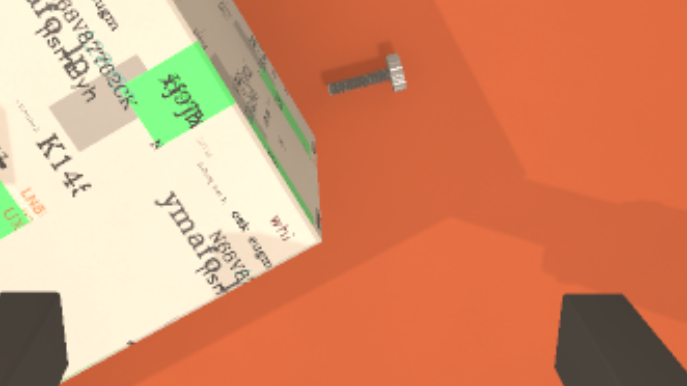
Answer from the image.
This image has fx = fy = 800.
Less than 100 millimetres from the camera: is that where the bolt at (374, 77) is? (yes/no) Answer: no
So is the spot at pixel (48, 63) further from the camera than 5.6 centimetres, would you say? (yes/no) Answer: yes
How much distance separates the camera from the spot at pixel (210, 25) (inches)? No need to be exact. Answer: 6
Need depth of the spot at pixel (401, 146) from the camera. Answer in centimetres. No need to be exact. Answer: 22
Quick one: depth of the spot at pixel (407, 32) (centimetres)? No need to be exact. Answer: 21
